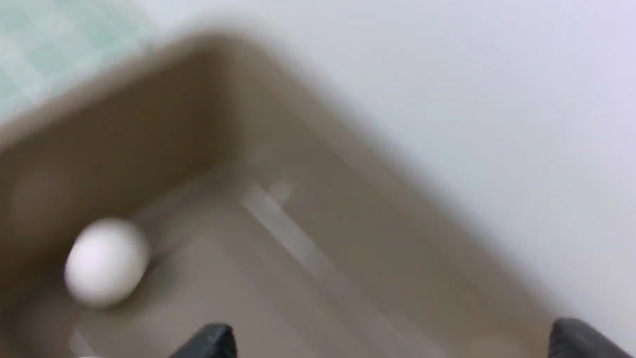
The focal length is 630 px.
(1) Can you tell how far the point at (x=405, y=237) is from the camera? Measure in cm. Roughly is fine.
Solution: 34 centimetres
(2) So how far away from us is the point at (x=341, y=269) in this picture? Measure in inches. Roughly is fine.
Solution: 15 inches
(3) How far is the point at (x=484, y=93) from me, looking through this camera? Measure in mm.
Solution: 282 millimetres
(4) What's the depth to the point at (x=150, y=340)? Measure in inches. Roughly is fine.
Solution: 14 inches
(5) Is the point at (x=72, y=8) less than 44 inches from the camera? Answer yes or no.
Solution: yes
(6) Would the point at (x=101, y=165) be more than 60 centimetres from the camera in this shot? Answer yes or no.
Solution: no
